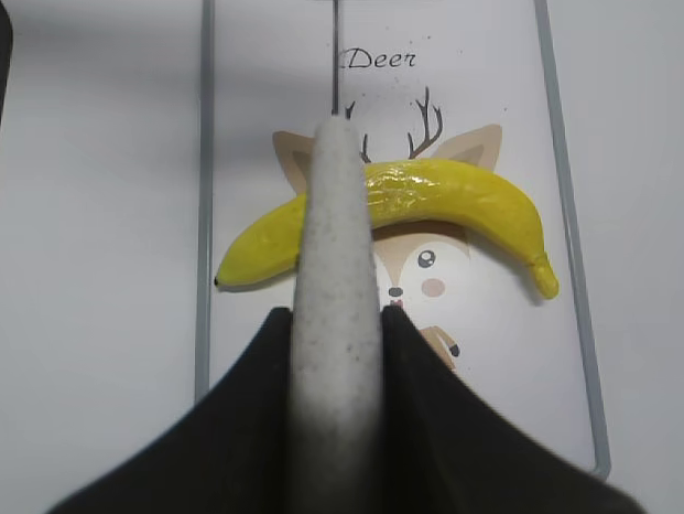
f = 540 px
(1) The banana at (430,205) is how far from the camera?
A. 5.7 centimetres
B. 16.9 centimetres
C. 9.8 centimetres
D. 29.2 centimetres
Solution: D.
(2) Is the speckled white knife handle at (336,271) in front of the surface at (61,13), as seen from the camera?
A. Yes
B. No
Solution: A.
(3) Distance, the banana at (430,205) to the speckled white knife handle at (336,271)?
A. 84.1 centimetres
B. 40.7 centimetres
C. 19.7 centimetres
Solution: C.
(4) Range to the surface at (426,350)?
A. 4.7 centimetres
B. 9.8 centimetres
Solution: B.
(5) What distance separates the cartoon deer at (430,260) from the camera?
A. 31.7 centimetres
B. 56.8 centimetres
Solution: A.
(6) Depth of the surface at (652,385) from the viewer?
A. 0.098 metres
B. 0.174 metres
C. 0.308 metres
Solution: C.
